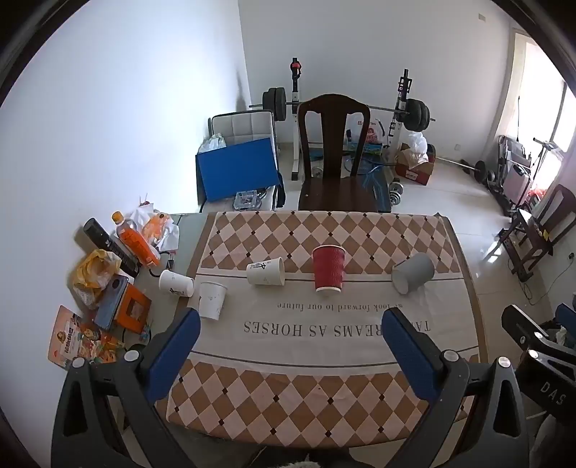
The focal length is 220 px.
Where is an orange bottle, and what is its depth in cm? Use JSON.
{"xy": [135, 239], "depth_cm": 52.7}
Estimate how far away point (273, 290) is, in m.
0.582
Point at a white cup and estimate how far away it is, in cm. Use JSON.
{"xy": [265, 271], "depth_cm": 54.8}
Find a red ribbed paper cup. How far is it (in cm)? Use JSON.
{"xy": [328, 268], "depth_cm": 53.3}
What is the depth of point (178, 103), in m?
0.822
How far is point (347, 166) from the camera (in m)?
1.896
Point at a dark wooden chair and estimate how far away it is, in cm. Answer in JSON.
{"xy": [335, 158], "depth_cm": 127.9}
